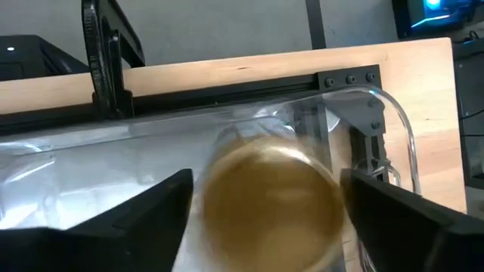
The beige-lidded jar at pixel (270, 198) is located 0.009 m from the end effector's fingertips.
